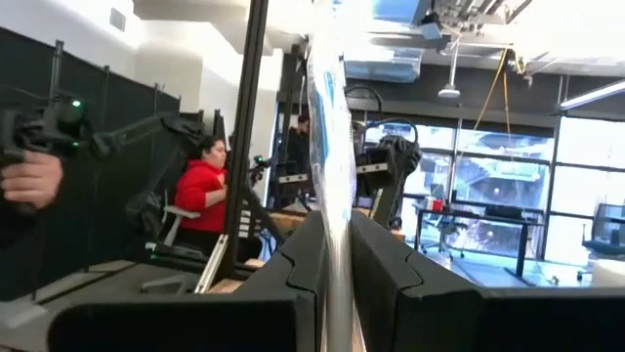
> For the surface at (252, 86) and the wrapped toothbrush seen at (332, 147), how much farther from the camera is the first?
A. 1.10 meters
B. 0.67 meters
B
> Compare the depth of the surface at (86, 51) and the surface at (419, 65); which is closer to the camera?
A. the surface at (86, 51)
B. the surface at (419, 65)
A
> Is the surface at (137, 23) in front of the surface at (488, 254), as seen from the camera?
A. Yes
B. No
A
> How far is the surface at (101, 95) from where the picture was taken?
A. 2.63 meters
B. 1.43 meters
A
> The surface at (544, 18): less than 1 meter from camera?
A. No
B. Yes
A
